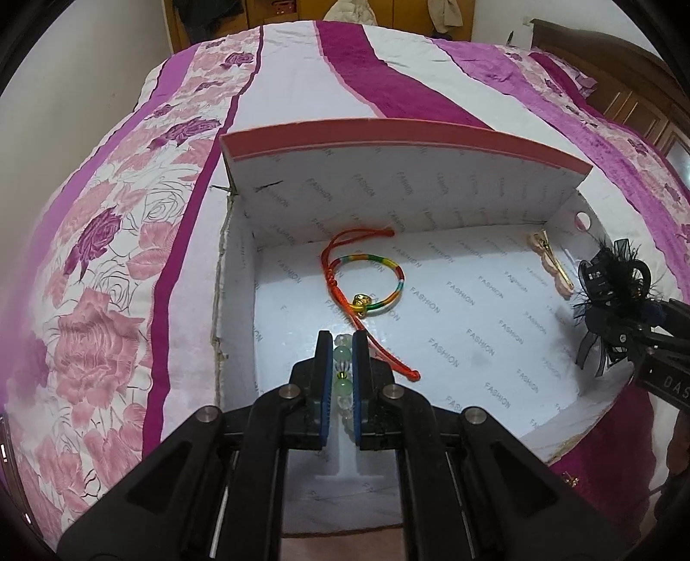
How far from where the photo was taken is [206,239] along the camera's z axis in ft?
0.578

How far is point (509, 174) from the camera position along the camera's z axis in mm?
147

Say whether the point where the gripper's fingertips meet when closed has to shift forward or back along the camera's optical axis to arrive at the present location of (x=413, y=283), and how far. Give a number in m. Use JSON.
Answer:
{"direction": "forward", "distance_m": 0.029}

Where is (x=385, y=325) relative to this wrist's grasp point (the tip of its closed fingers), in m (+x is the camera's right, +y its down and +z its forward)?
(0.025, -0.007, 0.013)

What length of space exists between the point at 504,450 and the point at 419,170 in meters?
0.142

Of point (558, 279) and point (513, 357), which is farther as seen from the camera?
point (558, 279)

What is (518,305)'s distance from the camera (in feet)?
0.491

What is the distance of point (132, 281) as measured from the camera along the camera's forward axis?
149mm

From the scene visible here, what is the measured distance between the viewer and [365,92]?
0.373m

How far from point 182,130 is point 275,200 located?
1.021 feet

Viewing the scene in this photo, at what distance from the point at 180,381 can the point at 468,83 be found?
81.2 centimetres

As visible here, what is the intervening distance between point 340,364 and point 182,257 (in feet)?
0.436

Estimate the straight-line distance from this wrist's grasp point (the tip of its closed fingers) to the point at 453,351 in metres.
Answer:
0.064

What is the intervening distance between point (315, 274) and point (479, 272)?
0.365ft

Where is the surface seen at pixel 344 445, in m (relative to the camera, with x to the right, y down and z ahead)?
(0.002, 0.081, 0.108)

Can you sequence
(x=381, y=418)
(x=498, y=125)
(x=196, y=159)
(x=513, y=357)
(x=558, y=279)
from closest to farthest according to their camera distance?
1. (x=381, y=418)
2. (x=513, y=357)
3. (x=558, y=279)
4. (x=196, y=159)
5. (x=498, y=125)

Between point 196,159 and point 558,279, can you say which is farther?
point 196,159

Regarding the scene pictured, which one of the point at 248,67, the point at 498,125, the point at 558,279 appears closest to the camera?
the point at 558,279

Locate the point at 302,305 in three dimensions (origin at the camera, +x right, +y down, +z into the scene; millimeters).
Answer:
(-22, 17, 151)

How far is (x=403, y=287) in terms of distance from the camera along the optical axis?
0.158 metres

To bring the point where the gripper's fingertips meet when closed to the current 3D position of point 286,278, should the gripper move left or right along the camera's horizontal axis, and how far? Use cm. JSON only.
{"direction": "left", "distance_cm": 3.3}

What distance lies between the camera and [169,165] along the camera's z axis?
0.233 m

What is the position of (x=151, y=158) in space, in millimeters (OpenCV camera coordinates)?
(-249, -153, 257)

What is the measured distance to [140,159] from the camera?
0.263 metres

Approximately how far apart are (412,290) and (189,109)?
513mm

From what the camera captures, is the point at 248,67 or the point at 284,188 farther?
the point at 248,67

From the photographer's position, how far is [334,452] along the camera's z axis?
106 millimetres
